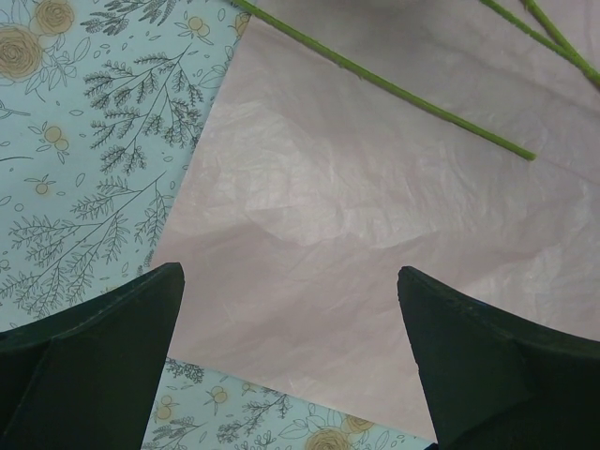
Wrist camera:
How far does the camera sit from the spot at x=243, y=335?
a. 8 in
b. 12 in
b.
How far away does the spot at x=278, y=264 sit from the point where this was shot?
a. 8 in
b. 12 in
b.
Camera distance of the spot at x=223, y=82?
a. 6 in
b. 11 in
b.
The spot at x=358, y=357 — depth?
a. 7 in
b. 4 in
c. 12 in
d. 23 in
c.
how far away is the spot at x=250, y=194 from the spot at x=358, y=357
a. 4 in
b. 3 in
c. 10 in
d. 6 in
d.
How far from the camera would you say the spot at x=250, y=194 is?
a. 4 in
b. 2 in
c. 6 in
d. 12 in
d.
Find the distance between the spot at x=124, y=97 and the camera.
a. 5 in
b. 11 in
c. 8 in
b.
